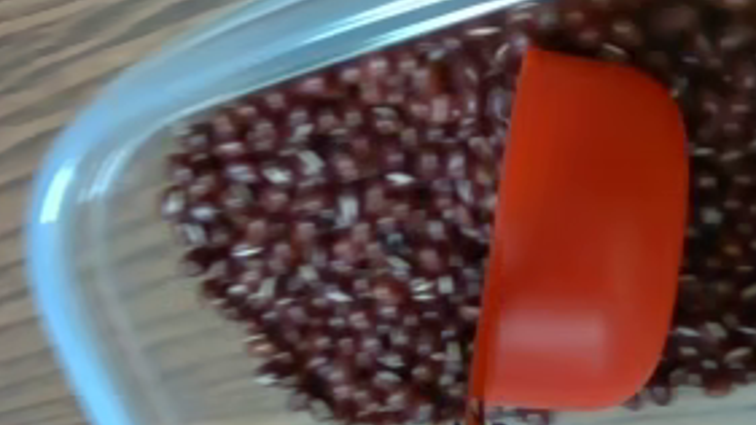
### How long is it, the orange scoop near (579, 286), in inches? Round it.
Approximately 2 inches

